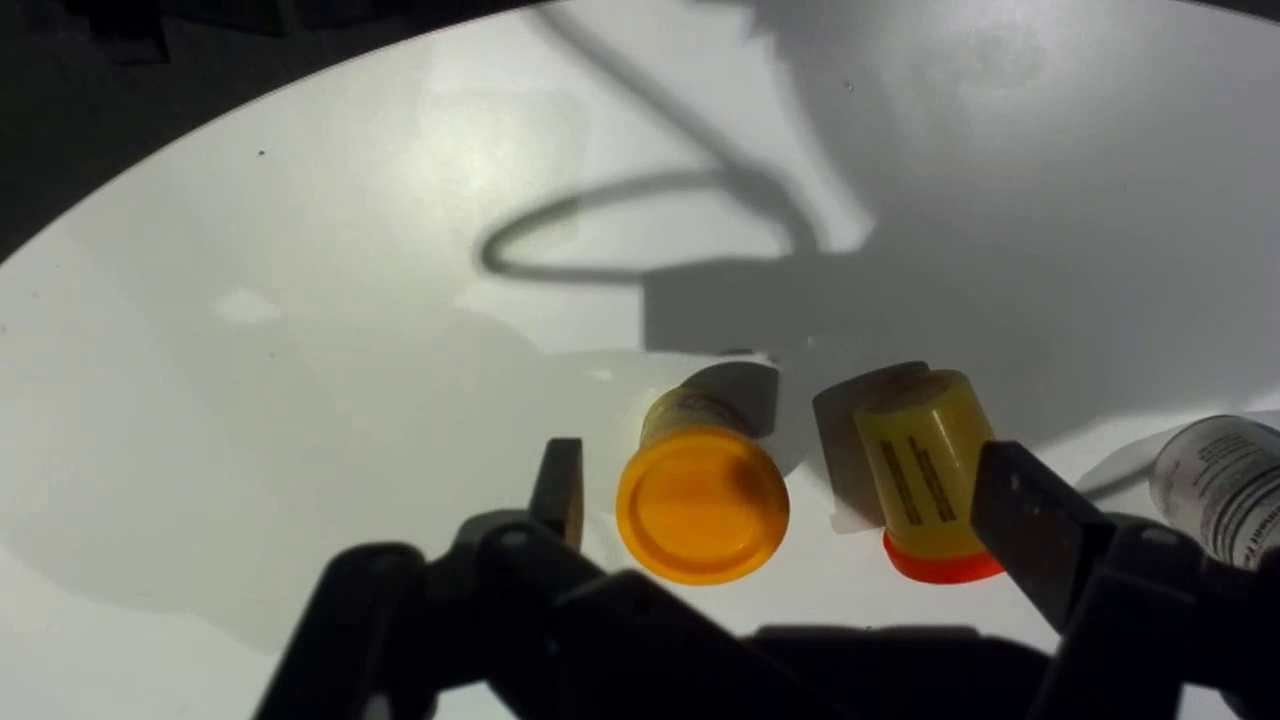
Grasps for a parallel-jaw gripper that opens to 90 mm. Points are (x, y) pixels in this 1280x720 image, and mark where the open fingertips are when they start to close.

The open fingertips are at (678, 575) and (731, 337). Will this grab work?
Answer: Yes

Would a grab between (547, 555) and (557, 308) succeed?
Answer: No

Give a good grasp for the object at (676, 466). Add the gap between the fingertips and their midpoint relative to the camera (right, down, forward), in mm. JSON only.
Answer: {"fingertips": [[587, 470], [809, 451]], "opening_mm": 73, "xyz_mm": [18, 32, 240]}

